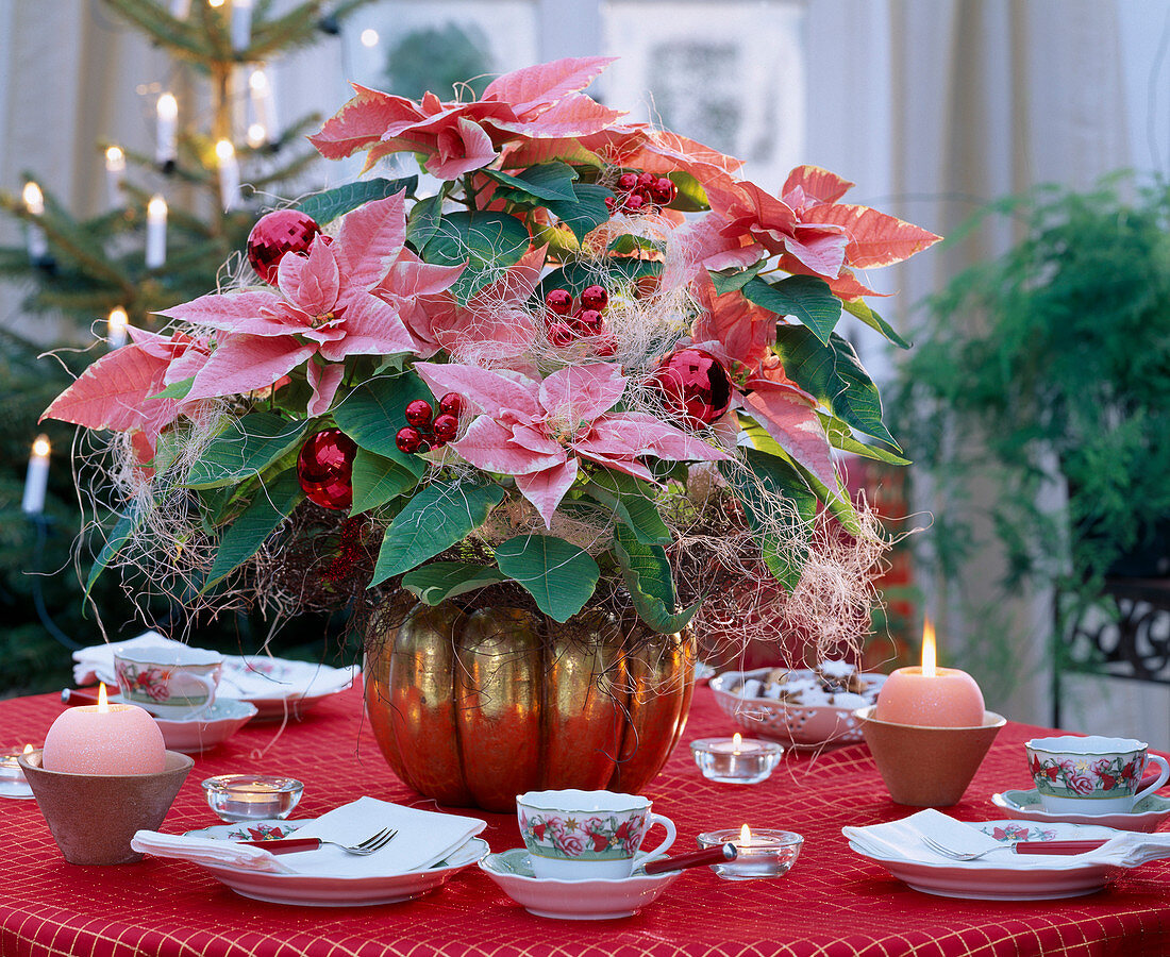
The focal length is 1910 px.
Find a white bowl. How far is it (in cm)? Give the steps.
Pixel: (790, 715)
Endpoints: (715, 699), (861, 726)
Apparent size = √((861 − 715)² + (726 − 699)²) = 148 px
Actual size ≈ 13.3 cm
Distance from the camera = focal length × actual size ÷ apparent size = 1910 × 13.3 ÷ 148 = 171.6 cm
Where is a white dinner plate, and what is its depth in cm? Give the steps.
Pixel: (335, 884)
Endpoints: (199, 865), (478, 860)
Apparent size = √((478 − 199)² + (865 − 860)²) = 279 px
Actual size ≈ 18.0 cm
Distance from the camera = focal length × actual size ÷ apparent size = 1910 × 18.0 ÷ 279 = 123.2 cm
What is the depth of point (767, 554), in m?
1.42
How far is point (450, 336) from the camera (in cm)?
142.2
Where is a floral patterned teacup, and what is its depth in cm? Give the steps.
Pixel: (587, 833)
Endpoints: (519, 829), (674, 837)
Apparent size = √((674 − 519)² + (837 − 829)²) = 155 px
Actual size ≈ 9.9 cm
Distance from the camera = focal length × actual size ÷ apparent size = 1910 × 9.9 ÷ 155 = 122.0 cm
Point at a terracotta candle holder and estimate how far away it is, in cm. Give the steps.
Pixel: (103, 807)
Endpoints: (43, 812), (173, 801)
Apparent size = √((173 − 43)² + (812 − 801)²) = 130 px
Actual size ≈ 9.0 cm
Distance from the camera = focal length × actual size ÷ apparent size = 1910 × 9.0 ÷ 130 = 132.2 cm
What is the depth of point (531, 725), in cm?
141.5
